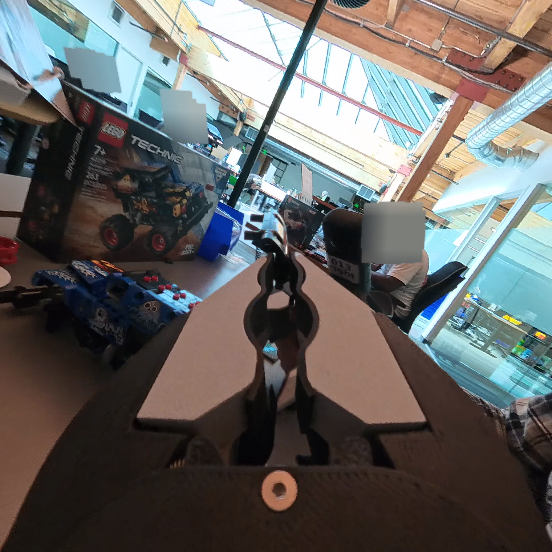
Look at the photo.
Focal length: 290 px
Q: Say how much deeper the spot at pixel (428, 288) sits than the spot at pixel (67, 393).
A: 1.77 m
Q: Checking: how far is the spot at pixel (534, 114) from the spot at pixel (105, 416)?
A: 4.89 m
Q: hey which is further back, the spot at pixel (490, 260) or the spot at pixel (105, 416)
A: The spot at pixel (490, 260)
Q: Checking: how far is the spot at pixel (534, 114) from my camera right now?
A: 3.41 m
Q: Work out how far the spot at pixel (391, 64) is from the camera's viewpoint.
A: 3.74 m
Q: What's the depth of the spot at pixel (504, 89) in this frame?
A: 3.39 m
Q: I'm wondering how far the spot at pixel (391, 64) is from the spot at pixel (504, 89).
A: 1.32 m
